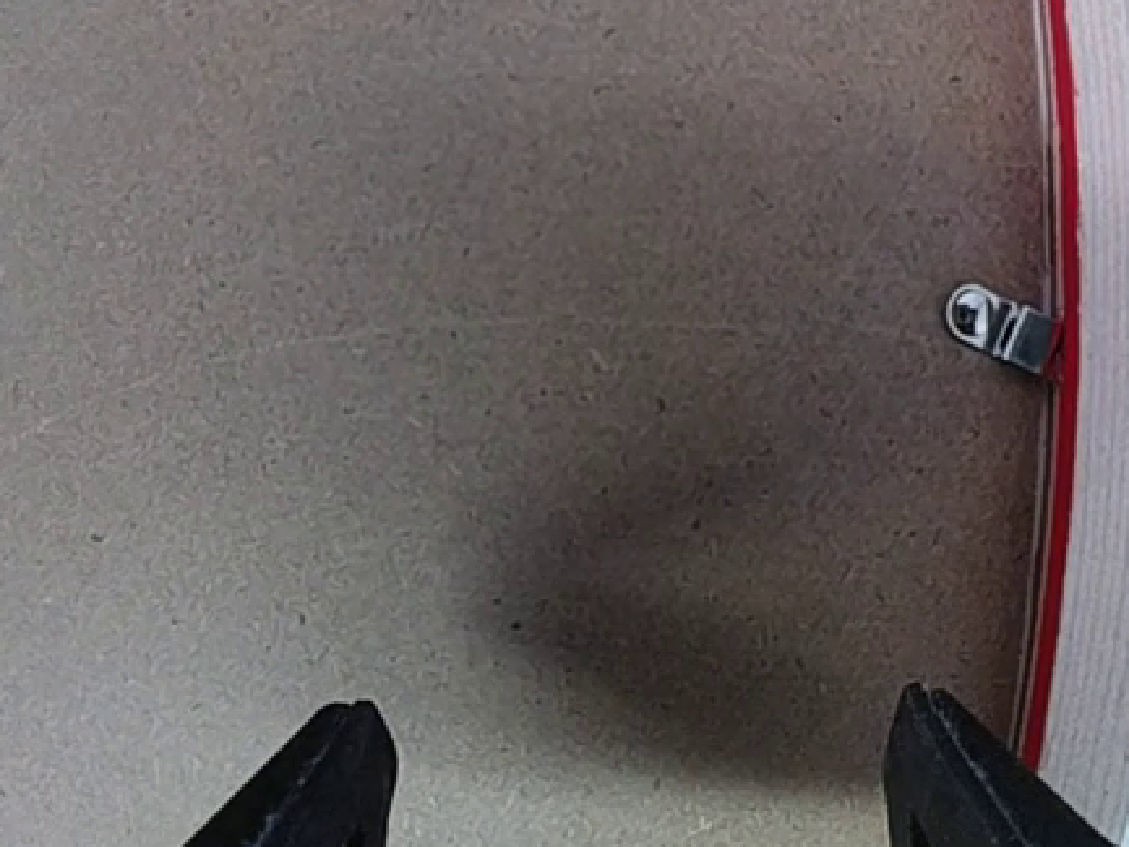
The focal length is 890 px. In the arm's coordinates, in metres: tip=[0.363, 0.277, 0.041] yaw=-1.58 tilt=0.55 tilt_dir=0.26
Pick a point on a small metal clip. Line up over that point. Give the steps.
Small metal clip: pixel (1002, 329)
Going straight down, the gripper lands at: (657, 688)
Gap right in the image ≈ 0.047 m
Gap up in the image ≈ 0.047 m
Image right, in the arm's axes = (cos(yaw), sin(yaw)) = (cos(-1.58), sin(-1.58)) = (-0.009, -1.000)
Image up, in the arm's axes = (-sin(yaw), cos(yaw)) = (1.000, -0.009)
Move = gap right * image right + gap up * image up = 0.047 * (-0.009, -1.000) + 0.047 * (1.000, -0.009) = (0.047, -0.047) m
Goal = tip + move = (0.363, 0.277) + (0.047, -0.047) = (0.410, 0.230) m
Distance to move = sqrt(0.047^2 + (-0.047)^2) = 0.066 m
Lined up to begin with (within 0.02 m)? 0.066 >= 0.02, so no
